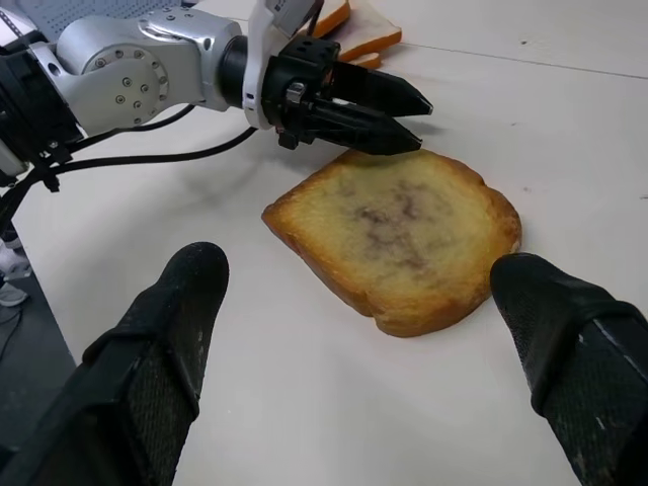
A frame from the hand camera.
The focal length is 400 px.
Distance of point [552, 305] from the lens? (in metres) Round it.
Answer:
about 0.08 metres
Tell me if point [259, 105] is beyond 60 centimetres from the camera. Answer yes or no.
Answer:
no
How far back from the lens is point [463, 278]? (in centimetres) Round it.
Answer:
about 21 centimetres
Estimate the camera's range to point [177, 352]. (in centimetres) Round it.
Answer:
about 7 centimetres
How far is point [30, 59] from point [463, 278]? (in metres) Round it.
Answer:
about 0.28 metres
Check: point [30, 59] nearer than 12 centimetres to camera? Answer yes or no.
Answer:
no
